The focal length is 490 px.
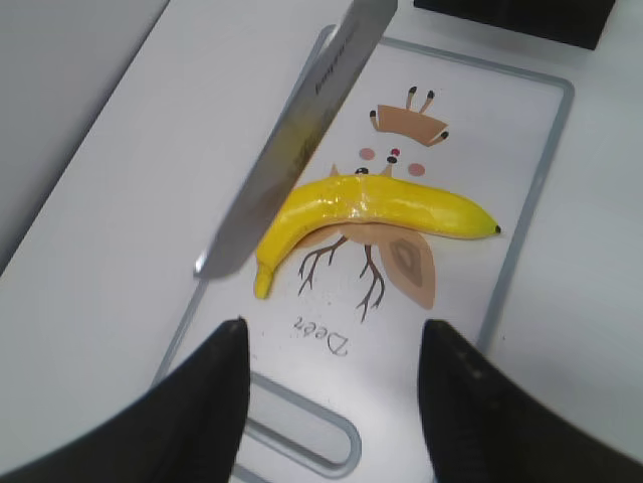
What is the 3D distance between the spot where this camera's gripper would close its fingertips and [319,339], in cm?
25.9

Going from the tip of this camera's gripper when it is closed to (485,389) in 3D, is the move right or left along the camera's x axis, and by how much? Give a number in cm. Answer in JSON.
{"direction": "right", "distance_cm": 2.5}

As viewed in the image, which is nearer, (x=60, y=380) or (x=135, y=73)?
(x=60, y=380)

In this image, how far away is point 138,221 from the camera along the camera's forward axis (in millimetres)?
443

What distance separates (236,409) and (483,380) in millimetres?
52

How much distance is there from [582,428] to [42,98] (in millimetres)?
504

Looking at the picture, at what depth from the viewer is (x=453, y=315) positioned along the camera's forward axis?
359 mm

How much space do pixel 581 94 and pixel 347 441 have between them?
318mm

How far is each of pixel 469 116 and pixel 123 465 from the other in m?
0.39

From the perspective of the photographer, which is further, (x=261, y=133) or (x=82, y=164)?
(x=82, y=164)

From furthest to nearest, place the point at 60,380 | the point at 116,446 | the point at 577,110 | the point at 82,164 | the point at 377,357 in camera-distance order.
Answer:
1. the point at 82,164
2. the point at 60,380
3. the point at 577,110
4. the point at 377,357
5. the point at 116,446

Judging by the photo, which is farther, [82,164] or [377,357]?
[82,164]

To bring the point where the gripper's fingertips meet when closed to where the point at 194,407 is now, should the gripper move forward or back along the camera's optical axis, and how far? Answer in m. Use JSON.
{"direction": "back", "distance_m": 0.040}

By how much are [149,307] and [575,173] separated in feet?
1.17

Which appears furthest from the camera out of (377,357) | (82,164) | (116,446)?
(82,164)

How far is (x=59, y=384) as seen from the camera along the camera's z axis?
414 mm

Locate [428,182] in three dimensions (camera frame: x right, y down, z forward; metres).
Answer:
(0.083, -0.035, 0.394)

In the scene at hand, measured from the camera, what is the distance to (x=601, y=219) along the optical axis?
0.36m

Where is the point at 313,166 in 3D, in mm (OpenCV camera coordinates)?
(-9, -51, 419)

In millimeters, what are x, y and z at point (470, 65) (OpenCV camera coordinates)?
(123, -135, 417)

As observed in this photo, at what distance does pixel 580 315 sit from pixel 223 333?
31.4cm

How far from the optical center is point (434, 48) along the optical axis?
0.43 meters

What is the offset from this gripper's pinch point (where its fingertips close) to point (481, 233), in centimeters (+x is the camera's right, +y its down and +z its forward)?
(10.9, -2.7, 22.9)

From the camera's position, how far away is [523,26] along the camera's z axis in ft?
1.36

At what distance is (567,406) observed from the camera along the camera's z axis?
1.090ft

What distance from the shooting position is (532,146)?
1.265ft

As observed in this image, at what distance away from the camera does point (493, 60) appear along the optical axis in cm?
41.4
